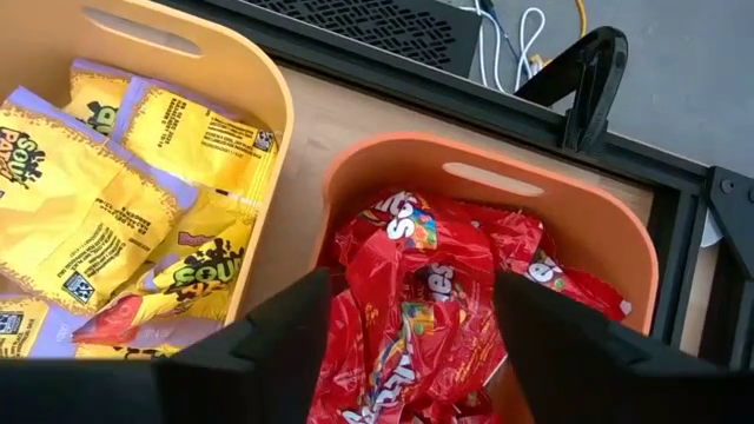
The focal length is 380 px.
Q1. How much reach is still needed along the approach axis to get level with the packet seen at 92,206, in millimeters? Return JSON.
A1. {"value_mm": 56}

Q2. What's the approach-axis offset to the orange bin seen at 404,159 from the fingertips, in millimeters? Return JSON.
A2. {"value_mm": 68}

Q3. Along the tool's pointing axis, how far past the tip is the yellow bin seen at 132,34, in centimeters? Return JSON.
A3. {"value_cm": 7.6}

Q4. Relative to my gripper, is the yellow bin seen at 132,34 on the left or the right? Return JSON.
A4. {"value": "left"}

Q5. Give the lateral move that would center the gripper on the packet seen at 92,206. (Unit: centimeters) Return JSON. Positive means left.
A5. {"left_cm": 13.4}

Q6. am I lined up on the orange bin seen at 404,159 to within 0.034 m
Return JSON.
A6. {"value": true}

